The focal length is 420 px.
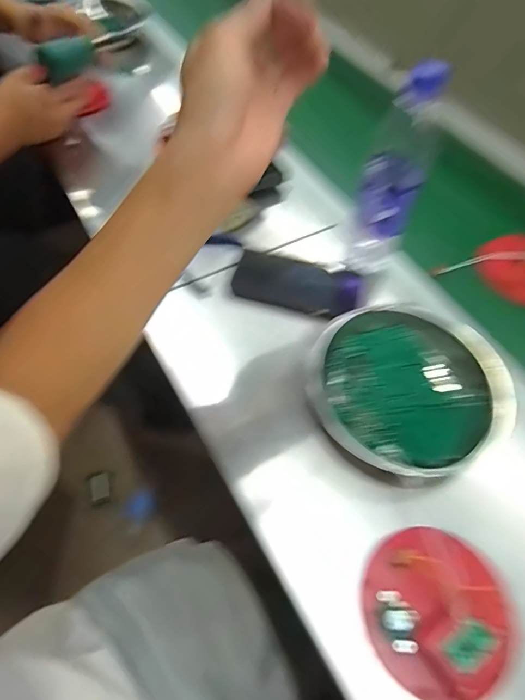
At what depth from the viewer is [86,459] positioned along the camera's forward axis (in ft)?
3.719

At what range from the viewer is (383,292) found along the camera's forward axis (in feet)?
1.794

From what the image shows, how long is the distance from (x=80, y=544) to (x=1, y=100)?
0.974m

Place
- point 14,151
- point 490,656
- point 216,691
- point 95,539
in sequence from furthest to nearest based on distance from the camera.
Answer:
1. point 95,539
2. point 14,151
3. point 216,691
4. point 490,656

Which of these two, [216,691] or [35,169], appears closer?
[216,691]

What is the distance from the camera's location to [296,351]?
0.486 m

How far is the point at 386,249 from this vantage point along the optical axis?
0.546 metres

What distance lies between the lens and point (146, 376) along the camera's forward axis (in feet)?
3.808

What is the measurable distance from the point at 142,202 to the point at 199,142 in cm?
5.7

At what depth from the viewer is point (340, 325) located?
45.9 centimetres

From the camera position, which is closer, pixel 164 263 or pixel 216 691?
pixel 164 263

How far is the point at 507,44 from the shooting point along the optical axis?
1.685ft

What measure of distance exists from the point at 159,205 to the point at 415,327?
0.309 m

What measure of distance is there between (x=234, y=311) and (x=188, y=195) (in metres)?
0.236

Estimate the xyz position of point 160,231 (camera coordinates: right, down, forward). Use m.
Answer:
(-0.072, -0.084, 0.301)

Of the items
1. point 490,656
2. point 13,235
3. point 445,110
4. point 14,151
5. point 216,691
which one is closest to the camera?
point 490,656

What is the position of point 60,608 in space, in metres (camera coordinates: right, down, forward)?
(-0.205, 0.263, 0.431)

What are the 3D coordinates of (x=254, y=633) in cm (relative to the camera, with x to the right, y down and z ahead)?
(-0.9, 32.0, 47.7)

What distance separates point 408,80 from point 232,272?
10.66 inches

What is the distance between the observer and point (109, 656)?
37.2cm

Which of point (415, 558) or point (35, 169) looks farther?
point (35, 169)

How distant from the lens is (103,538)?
1.077 metres

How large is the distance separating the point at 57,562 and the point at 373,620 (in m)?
0.986
